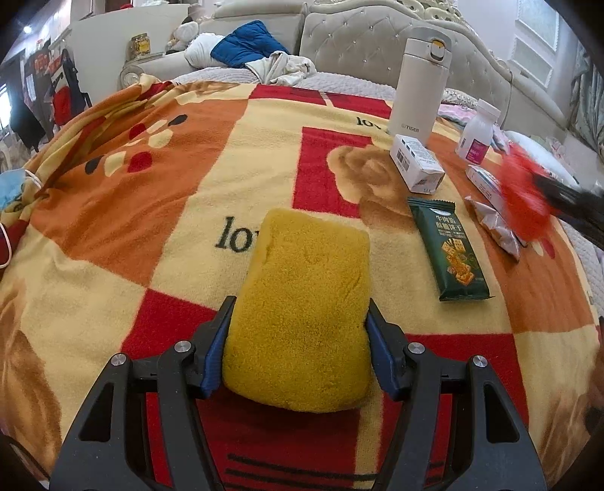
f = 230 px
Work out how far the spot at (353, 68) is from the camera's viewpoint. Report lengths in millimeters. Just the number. 1088
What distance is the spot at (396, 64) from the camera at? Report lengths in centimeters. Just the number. 98.5
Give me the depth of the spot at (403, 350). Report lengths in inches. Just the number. 2.9
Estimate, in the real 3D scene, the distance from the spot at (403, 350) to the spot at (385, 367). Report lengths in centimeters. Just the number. 0.9
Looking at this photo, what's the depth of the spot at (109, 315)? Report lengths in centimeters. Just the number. 10.4
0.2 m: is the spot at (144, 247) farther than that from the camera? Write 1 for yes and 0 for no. 0
